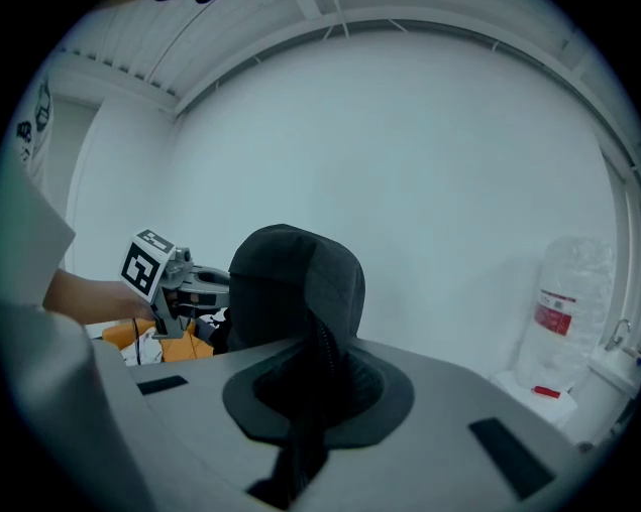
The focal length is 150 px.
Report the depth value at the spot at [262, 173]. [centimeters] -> 68.7 centimeters
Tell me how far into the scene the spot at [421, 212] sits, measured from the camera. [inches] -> 18.2 inches
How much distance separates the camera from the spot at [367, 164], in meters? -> 0.521 meters
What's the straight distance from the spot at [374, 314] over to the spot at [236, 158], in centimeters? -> 108.8 centimeters
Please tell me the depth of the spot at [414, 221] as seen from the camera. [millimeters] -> 471 millimeters
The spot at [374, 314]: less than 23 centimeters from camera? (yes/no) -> no
